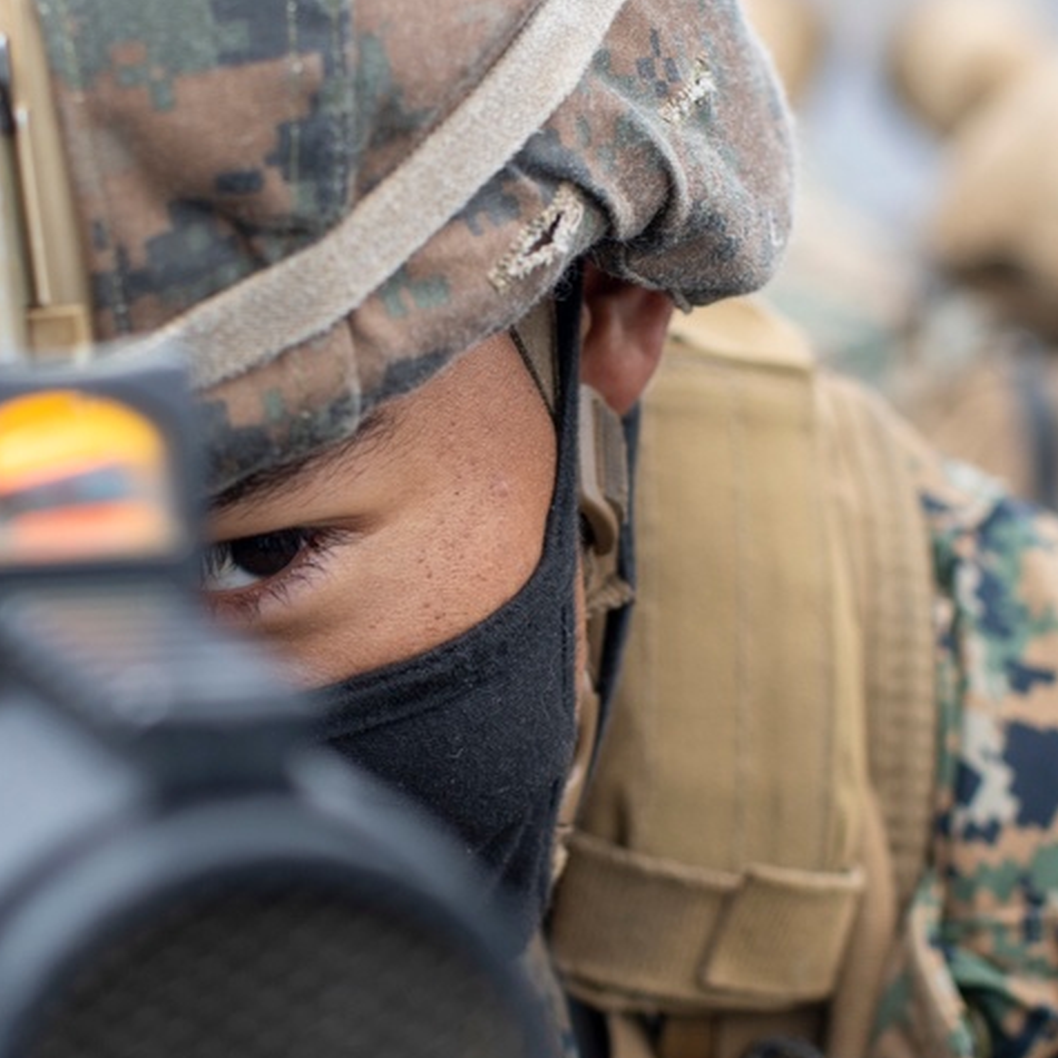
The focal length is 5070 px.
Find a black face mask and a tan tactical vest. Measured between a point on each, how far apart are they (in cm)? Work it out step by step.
Black face mask: pixel (486, 702), depth ≈ 85.3 cm
Tan tactical vest: pixel (647, 887), depth ≈ 95.9 cm
Offset across the image ≈ 5.0 cm
Depth offset = 95.9 - 85.3 = 10.6 cm
Total distance = √(offset across the image² + depth offset²) = √(5.0² + 10.6²) = 11.7 cm
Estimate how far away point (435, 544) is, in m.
0.846
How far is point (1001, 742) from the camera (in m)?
0.988
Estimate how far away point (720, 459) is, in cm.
99.4
